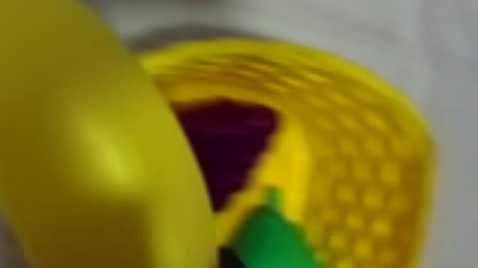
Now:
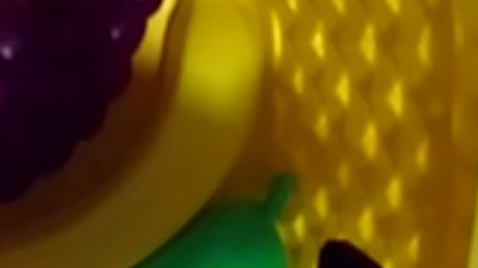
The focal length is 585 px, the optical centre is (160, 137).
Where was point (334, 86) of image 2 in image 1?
[350, 220]
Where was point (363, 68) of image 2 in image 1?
[368, 211]
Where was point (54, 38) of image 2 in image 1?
[222, 164]
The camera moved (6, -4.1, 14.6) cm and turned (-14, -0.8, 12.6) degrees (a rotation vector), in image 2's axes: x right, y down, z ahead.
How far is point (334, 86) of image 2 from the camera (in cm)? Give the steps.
Same point in image 1: (350, 220)
Lens distortion: too large to triangulate
Estimated depth ≈ 18.1 cm
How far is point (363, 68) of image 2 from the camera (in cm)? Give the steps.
Same point in image 1: (368, 211)
Lens distortion: too large to triangulate
Estimated depth ≈ 16.7 cm
